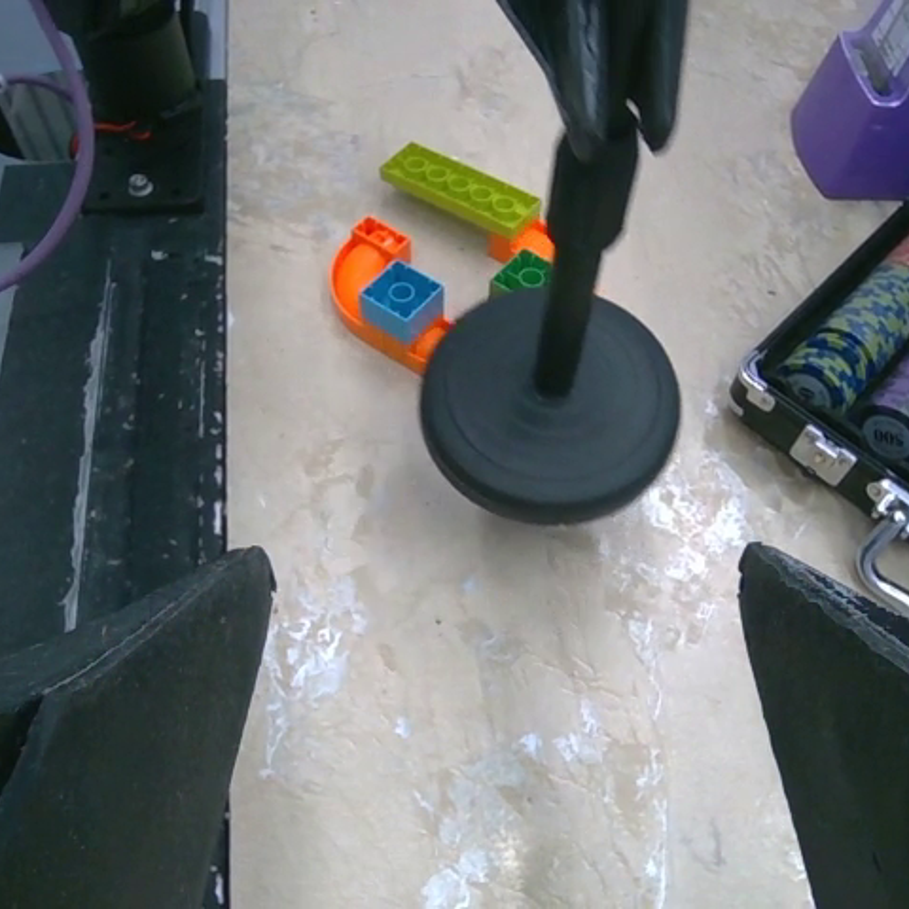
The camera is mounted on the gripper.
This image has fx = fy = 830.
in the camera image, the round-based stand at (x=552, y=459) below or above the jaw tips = Above.
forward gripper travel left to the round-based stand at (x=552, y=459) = 6 inches.
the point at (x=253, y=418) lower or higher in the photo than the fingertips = Higher.
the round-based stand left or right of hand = Right.
